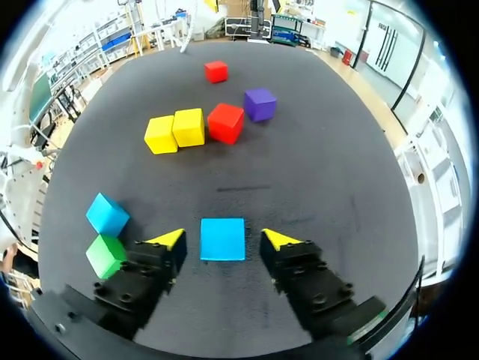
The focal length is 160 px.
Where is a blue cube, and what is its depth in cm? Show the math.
Position in the image: (221, 241)
Endpoints: (200, 239), (245, 239)
Apparent size = 245 − 200 = 45 px
Physical size ≈ 3.0 cm
Depth = focal length × physical size ÷ apparent size = 160 × 3.0 ÷ 45 = 10.7 cm
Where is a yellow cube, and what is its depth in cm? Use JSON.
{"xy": [188, 125], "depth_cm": 15.1}
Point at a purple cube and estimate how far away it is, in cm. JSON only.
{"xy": [260, 101], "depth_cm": 16.9}
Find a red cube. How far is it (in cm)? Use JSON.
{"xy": [225, 119], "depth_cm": 15.5}
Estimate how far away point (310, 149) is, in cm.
17.2
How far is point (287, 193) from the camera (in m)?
0.15
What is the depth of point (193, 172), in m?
0.16
